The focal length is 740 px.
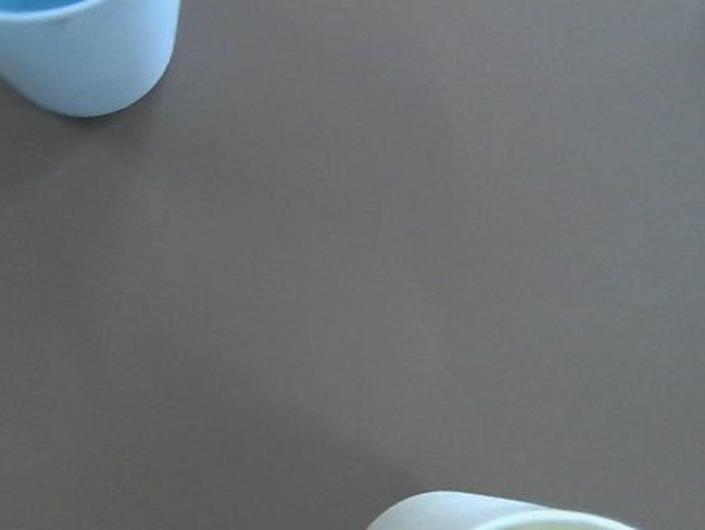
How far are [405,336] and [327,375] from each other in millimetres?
26

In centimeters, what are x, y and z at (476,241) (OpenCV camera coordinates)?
(3.8, -0.7, 23.2)

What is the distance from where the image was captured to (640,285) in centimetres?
23.6

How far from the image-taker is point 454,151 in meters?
0.236

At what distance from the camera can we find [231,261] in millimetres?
222

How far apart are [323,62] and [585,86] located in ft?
0.280

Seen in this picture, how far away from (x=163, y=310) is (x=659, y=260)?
155 millimetres

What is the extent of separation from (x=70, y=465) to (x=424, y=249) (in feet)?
0.404

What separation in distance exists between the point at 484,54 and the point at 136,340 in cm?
14.3

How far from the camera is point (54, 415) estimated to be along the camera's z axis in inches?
8.19

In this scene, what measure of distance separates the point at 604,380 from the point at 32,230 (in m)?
0.180

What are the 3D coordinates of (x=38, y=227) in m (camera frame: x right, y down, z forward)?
(-0.094, -0.011, 0.216)

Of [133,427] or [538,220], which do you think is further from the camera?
[538,220]

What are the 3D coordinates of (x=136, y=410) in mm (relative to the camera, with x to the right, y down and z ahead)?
(-63, 43, 211)

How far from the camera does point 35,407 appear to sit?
208mm

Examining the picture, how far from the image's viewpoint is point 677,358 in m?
0.234

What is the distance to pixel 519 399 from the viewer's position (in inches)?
8.88

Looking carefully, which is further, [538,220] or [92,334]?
[538,220]

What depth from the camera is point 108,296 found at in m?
0.215

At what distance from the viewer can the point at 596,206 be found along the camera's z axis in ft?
0.783

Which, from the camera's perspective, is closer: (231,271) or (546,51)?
(231,271)
